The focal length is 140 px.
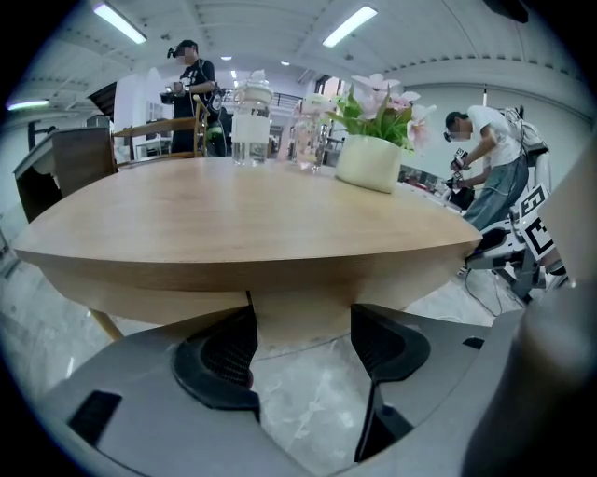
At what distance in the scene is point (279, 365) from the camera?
0.313m

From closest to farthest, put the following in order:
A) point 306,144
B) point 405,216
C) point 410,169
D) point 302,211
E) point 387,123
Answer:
point 302,211
point 405,216
point 387,123
point 306,144
point 410,169

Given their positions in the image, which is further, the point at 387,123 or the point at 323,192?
the point at 387,123

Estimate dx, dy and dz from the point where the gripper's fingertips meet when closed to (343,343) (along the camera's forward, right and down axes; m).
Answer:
(0.278, 0.121, 0.283)

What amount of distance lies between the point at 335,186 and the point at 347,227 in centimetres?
10.6

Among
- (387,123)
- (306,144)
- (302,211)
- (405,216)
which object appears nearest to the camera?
(302,211)

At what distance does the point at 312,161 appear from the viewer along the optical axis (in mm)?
302

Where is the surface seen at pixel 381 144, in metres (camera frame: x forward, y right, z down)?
(0.159, 0.108, -0.131)

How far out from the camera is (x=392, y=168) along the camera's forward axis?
175 mm

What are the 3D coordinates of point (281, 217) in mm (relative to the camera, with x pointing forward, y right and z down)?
(73, -12, -12)

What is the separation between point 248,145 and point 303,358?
1.829ft

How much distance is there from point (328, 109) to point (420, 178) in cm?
291.3

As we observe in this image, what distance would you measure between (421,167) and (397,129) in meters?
2.971

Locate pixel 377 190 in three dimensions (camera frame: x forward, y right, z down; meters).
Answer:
(0.196, 0.112, -0.075)

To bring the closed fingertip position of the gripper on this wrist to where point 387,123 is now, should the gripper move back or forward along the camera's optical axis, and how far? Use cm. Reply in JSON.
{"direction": "forward", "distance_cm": 4.5}

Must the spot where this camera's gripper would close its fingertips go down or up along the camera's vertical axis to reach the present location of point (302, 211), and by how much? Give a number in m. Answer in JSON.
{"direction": "up", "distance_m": 0.070}

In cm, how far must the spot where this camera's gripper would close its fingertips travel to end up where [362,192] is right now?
13.9

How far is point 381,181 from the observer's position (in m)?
0.183

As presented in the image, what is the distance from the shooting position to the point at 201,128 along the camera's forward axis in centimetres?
70.9

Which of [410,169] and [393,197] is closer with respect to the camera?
[393,197]

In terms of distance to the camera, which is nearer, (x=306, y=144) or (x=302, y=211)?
(x=302, y=211)

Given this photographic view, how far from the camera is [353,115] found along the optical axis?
0.170m

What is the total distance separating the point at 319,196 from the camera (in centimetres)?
11.5

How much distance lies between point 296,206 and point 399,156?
0.641 ft

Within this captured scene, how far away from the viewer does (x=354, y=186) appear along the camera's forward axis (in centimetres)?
18.6

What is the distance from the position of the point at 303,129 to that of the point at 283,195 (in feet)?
0.953

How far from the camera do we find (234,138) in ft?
0.768
